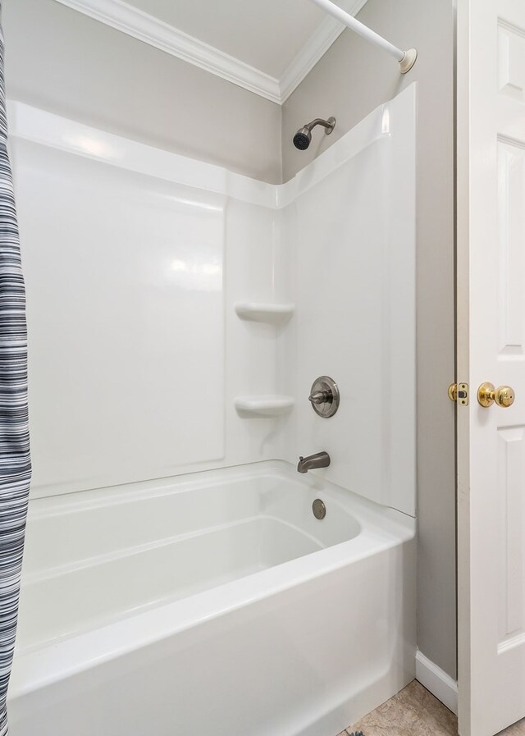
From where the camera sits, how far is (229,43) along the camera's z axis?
1.64 meters

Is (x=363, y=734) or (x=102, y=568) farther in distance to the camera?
(x=102, y=568)

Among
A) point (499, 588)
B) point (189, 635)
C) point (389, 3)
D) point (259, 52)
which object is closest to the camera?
point (189, 635)

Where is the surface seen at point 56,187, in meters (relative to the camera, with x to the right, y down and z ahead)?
(-0.79, -0.69, 1.35)

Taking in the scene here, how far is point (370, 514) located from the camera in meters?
1.30

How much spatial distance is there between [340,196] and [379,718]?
179 centimetres

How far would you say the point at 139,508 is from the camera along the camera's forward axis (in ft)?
4.85

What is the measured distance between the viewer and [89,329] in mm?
1414

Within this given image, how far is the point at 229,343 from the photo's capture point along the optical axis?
1737 millimetres

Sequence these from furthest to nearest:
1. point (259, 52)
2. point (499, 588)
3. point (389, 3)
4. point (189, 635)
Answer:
point (259, 52), point (389, 3), point (499, 588), point (189, 635)

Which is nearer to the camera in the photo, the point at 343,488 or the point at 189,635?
the point at 189,635

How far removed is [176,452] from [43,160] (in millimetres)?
1265

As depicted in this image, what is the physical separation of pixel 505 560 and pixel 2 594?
119 cm

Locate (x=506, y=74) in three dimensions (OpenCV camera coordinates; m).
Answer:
(0.67, -0.81, 0.98)

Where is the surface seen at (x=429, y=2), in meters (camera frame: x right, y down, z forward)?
(0.52, -1.14, 1.11)

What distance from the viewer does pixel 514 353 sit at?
101 cm

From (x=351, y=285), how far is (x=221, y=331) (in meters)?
0.64

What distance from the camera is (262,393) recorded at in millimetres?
1850

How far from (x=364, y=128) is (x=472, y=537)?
4.59 feet

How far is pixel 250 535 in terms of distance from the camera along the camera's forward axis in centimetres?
169

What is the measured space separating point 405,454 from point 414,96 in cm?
117

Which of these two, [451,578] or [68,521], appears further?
[68,521]

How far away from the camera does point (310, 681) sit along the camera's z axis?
0.96m
